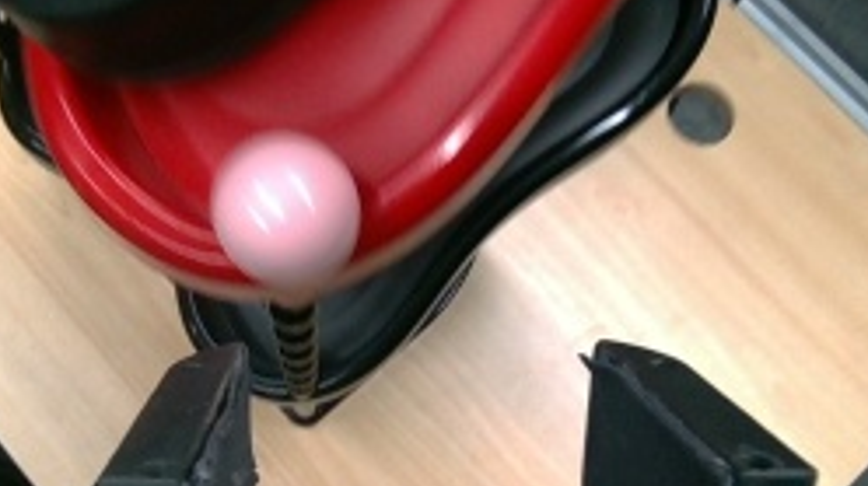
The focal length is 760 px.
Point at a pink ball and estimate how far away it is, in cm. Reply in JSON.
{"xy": [288, 211], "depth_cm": 15.1}
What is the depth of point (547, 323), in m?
0.508
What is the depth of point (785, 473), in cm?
6.9
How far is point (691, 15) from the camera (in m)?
0.222
